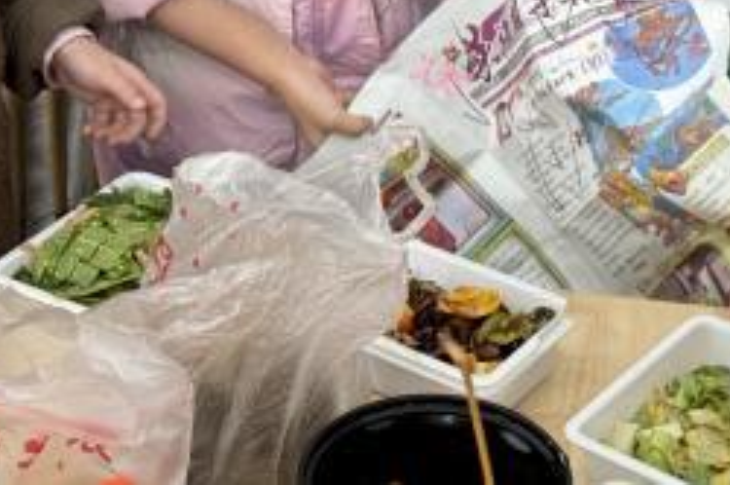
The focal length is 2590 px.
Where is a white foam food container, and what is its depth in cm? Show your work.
Location: (442, 375)
Edges: (363, 360), (565, 317)
Size in pixels = sqrt((565 - 363)**2 + (360 - 317)**2) = 207 px
Real size ~ 14.0 cm
Depth = focal length * real size / size in pixels = 2590 * 14.0 / 207 = 175.2 cm
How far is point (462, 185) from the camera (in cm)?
196.8
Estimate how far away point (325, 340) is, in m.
1.63
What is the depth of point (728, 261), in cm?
198.5
